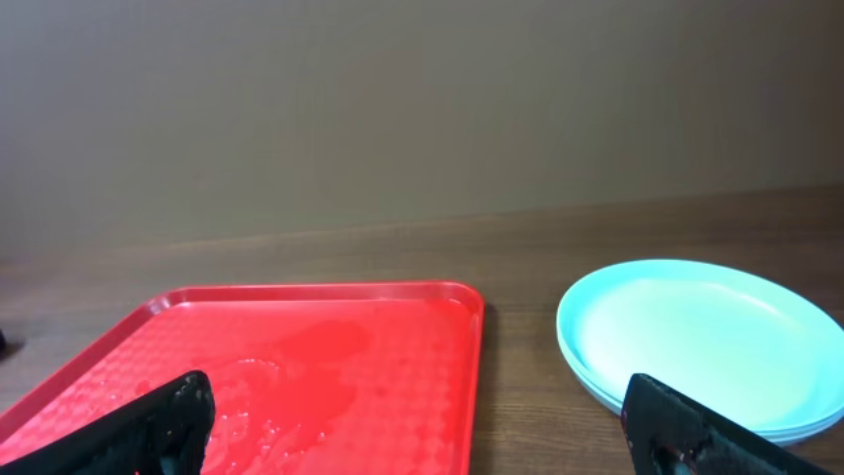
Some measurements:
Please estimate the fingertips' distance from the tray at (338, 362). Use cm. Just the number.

30.9

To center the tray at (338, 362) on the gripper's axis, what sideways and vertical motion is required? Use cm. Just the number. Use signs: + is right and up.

(-7.3, -19.2)

